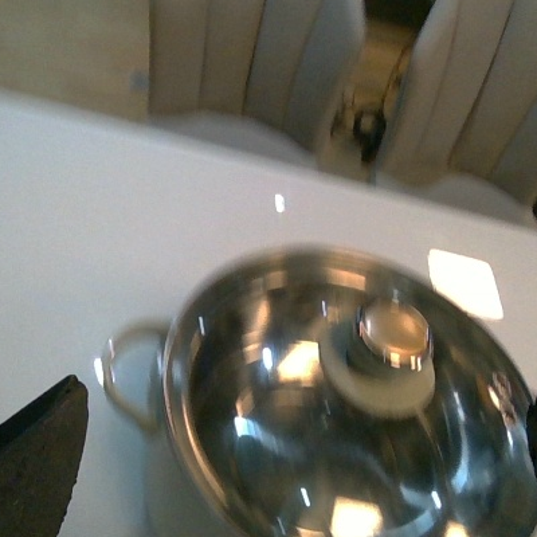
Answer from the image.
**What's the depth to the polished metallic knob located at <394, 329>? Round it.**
About 29 centimeters.

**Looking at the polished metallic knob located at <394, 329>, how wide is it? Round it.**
About 4 centimeters.

